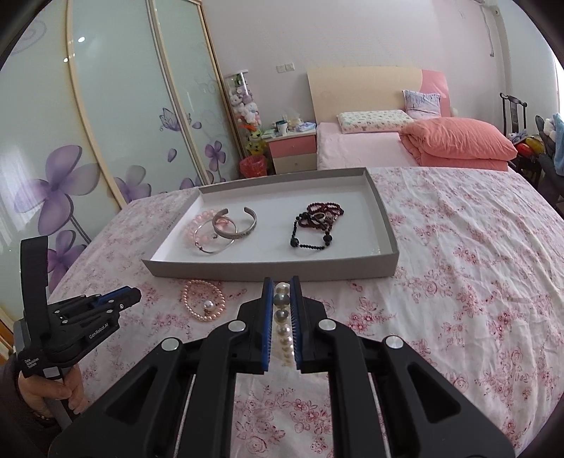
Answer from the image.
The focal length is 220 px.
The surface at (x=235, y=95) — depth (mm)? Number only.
1771

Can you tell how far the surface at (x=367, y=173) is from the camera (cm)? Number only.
32.5

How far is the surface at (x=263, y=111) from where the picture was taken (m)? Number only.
2.038

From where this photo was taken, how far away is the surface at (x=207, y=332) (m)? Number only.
0.196

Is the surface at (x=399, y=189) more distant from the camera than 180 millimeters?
yes

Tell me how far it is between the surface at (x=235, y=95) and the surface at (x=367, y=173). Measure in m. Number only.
1.955

